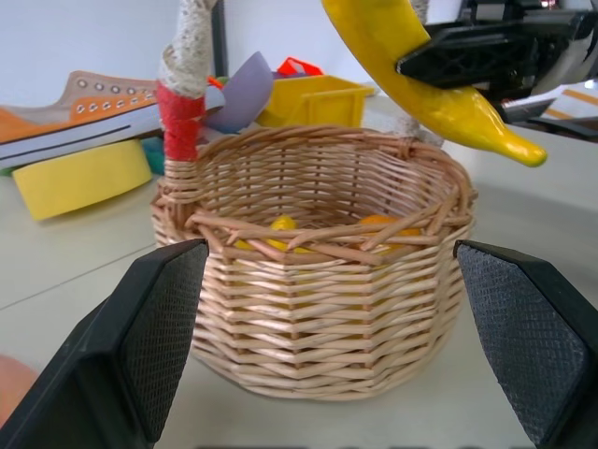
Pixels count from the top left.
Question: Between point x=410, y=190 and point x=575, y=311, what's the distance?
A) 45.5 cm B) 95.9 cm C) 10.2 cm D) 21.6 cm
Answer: D

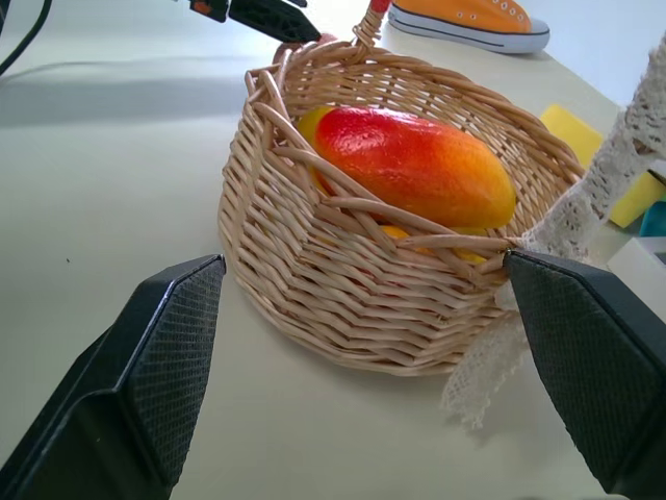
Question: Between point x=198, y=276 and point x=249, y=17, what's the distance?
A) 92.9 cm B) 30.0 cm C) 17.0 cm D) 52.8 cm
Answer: B

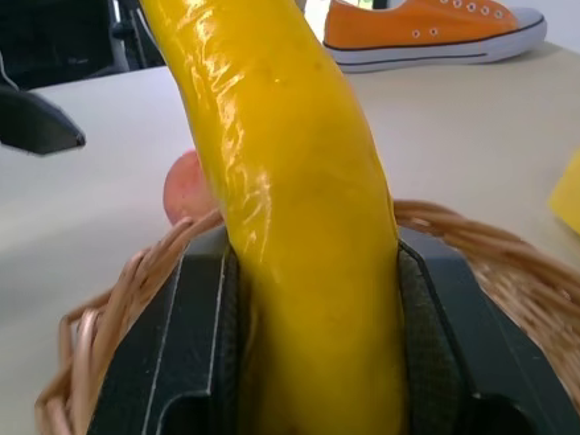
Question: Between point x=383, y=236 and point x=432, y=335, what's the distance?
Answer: 1.9 cm

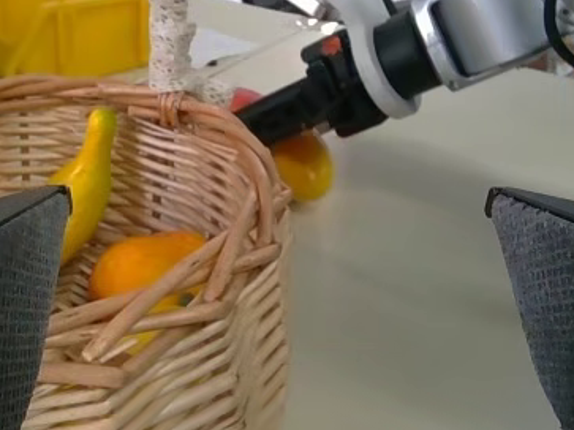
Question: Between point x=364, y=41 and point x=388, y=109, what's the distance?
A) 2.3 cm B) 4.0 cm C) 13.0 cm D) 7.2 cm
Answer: B

